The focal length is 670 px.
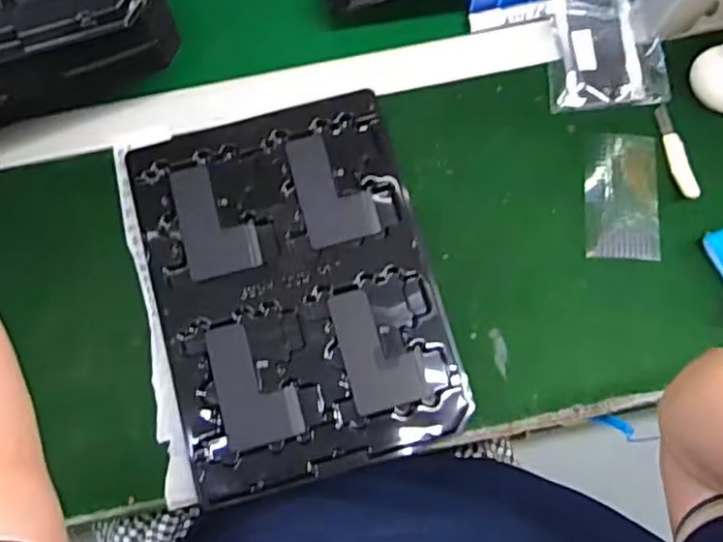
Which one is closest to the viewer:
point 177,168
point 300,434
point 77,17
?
point 77,17

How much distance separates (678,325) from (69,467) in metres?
0.487

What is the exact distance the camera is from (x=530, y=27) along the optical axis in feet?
1.952

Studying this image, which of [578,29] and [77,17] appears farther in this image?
[578,29]

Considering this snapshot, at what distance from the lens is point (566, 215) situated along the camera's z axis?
563 millimetres

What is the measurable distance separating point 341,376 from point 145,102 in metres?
0.306

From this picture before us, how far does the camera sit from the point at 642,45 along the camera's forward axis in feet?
1.942

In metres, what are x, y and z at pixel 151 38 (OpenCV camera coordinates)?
(-0.150, -0.166, 0.480)

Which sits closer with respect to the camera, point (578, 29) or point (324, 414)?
point (324, 414)

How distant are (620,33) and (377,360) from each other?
353mm

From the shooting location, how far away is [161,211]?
55.3 cm

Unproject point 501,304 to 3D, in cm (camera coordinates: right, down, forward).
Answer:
(11.4, 2.7, 54.6)

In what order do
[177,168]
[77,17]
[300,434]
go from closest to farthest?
1. [77,17]
2. [300,434]
3. [177,168]

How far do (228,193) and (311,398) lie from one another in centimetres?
18.1

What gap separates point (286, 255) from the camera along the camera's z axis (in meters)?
0.541

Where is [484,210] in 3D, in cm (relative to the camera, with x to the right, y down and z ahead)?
(10.3, -5.1, 56.3)

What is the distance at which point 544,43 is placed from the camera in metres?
0.591

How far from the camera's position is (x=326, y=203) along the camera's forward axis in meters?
0.551

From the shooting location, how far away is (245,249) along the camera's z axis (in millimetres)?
544

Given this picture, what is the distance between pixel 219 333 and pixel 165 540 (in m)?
0.242

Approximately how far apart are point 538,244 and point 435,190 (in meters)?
0.097

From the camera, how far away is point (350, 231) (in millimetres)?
546

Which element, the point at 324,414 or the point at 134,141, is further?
the point at 134,141
